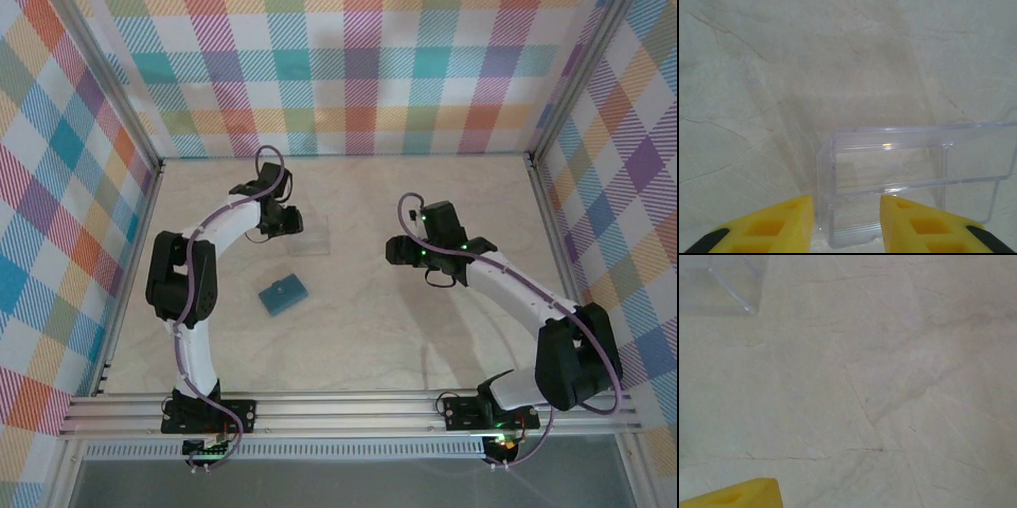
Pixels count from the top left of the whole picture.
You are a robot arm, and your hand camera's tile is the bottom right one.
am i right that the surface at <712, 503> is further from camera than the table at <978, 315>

Nope.

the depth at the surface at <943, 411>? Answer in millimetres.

213 mm.

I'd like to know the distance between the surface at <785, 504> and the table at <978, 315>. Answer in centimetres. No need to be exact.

17 cm.

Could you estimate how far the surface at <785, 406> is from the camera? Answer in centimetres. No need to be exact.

26 cm.

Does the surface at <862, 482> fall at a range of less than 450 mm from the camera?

Yep.

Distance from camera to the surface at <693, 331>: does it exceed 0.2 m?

Yep.

